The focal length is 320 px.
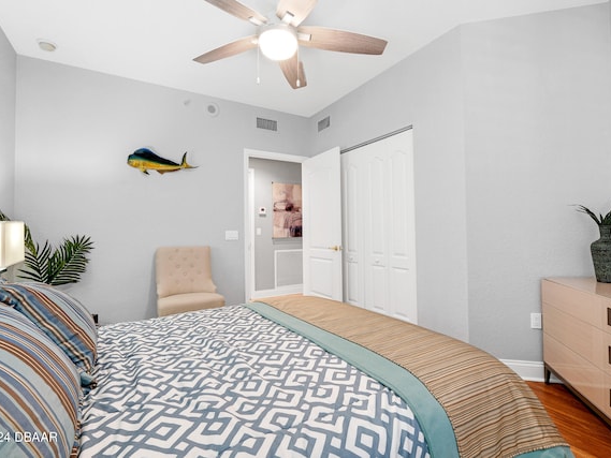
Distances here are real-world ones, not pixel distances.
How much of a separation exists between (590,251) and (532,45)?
1.56 metres

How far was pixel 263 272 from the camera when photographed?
5.42 meters

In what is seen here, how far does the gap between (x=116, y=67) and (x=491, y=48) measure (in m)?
3.26

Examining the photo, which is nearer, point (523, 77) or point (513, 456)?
point (513, 456)

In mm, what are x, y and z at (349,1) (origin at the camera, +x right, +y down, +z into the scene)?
(304, -1562, 2170)

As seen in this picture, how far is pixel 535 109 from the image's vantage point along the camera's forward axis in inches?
90.3

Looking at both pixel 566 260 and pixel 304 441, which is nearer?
pixel 304 441

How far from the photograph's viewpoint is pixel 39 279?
2.72 m

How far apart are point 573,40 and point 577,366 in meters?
2.24

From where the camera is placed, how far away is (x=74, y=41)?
2638 millimetres

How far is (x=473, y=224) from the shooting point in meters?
2.39

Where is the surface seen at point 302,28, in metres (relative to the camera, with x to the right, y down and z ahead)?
(-0.02, -1.27, 2.01)

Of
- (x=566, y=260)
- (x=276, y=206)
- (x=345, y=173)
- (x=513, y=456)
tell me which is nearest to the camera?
(x=513, y=456)

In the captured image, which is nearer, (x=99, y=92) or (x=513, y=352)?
(x=513, y=352)

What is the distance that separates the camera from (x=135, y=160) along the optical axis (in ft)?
10.5

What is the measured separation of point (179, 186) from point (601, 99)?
370cm

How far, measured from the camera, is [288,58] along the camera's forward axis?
7.14 feet

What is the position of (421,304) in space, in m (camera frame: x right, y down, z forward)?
(1.03, 0.67, 2.79)

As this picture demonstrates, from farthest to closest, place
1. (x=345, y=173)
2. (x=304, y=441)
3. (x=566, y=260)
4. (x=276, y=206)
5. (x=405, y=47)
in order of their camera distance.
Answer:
(x=276, y=206), (x=345, y=173), (x=405, y=47), (x=566, y=260), (x=304, y=441)

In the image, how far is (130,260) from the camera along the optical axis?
10.5ft

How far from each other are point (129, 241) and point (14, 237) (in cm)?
121

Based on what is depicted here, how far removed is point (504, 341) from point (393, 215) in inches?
54.9

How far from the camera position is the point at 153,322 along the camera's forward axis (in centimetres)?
179
